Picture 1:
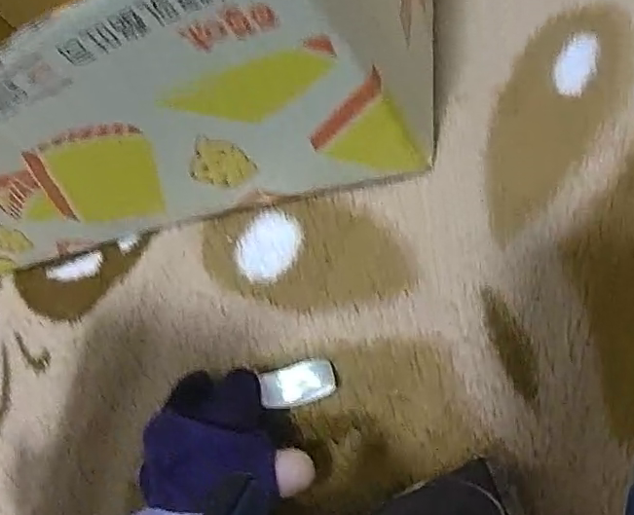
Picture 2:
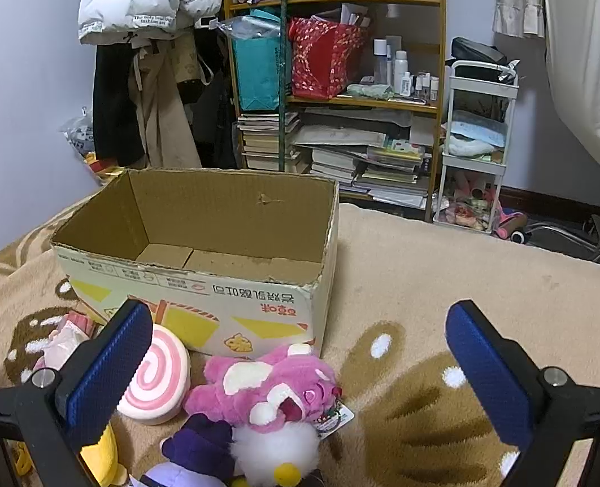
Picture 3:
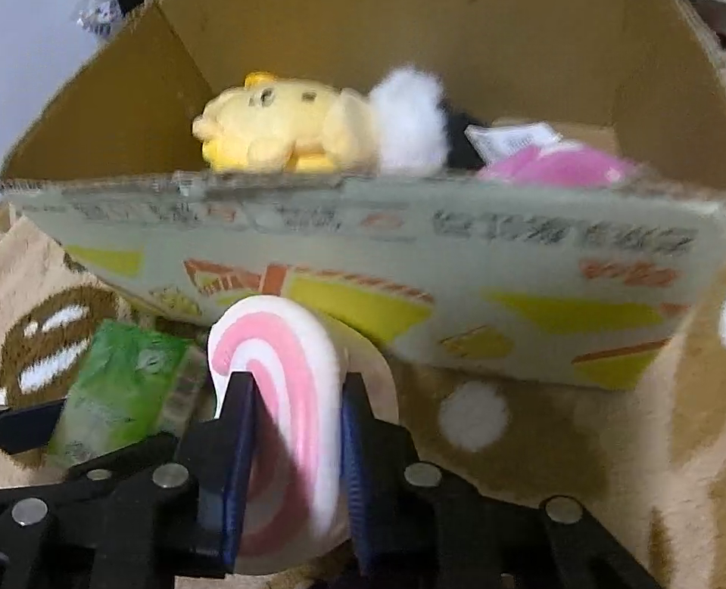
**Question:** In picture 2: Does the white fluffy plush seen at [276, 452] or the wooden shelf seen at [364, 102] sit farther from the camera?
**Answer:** the wooden shelf

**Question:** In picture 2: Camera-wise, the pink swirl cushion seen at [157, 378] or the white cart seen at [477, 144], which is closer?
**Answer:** the pink swirl cushion

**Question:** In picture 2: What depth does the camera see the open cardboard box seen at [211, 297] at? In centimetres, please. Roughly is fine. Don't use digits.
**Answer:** twenty-four centimetres

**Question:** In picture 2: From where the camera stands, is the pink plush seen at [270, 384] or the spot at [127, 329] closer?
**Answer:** the spot at [127, 329]

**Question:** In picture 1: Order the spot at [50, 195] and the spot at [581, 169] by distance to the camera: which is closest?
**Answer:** the spot at [581, 169]

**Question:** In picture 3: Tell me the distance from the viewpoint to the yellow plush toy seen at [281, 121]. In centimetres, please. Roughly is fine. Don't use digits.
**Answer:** nineteen centimetres

